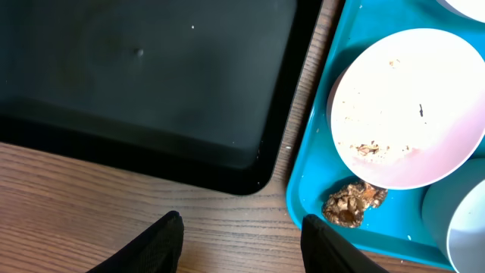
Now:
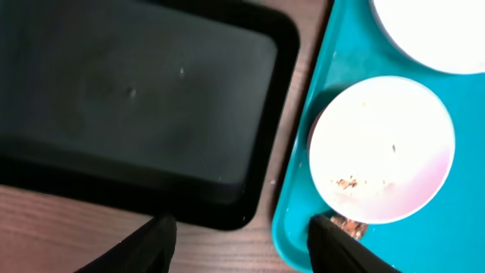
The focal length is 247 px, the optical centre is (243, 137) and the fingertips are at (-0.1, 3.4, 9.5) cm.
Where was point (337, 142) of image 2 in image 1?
[360, 105]
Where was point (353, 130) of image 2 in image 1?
[378, 92]
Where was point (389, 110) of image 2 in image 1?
[420, 68]
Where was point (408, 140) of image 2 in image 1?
[438, 102]
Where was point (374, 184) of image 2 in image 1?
[397, 150]
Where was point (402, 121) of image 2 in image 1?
[433, 81]
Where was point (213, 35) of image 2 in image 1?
out of view
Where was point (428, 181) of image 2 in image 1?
[459, 146]
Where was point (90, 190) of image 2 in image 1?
[101, 152]
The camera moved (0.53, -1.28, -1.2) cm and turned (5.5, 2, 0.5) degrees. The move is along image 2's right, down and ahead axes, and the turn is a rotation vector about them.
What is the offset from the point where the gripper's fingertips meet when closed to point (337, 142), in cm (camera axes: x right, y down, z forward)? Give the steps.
Same point in image 1: (360, 105)
Lens distortion: small
With the camera's turn undone = (360, 105) rotated by (-5.5, -2, -0.5) degrees = (349, 128)
Parallax in y = 128 - 142 = -14 px
Pixels from centre = 128 - 137 = -9 px
Depth = (focal length * move down - pixels from centre * move ahead) / parallax = (247 * (-1.28) - (-9) * (-1.2)) / (-14) = (-316.16 - 10.8) / (-14) = -326.96 / (-14) = 23.4 cm
Right of the camera = (x - centre x) * depth / focal length = (337 - 243) * 23.4 / 247 = 8.9 cm
Down from the camera = (y - centre y) * depth / focal length = (142 - 137) * 23.4 / 247 = 0.5 cm
From the fingertips = (right, down, depth) - fingertips = (8.9, 0.5, 23.4) - (-0.1, 3.4, 9.5) = (9.0, -2.9, 13.9) cm
If I closed now, would that point be between the fingertips? no
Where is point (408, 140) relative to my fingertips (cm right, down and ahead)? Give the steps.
Same point in image 1: (438, 102)
Lens distortion: small
With the camera's turn undone = (438, 102) rotated by (-5.5, -2, -0.5) degrees = (423, 125)
Parallax in x = 423 - 408 = 15 px
Pixels from centre = 423 - 243 = 180 px
Depth = (focal length * move right - pixels from centre * move ahead) / parallax = (247 * 0.53 - 180 * (-1.2)) / 15 = (130.91 - (-216)) / 15 = 346.91 / 15 = 23.1 cm
Right of the camera ≈ 15.6 cm
Down from the camera ≈ 0.3 cm
From the fingertips = (right, down, depth) - fingertips = (15.6, 0.3, 23.1) - (-0.1, 3.4, 9.5) = (15.7, -3.1, 13.6) cm
If I closed now, would that point be between the fingertips? no
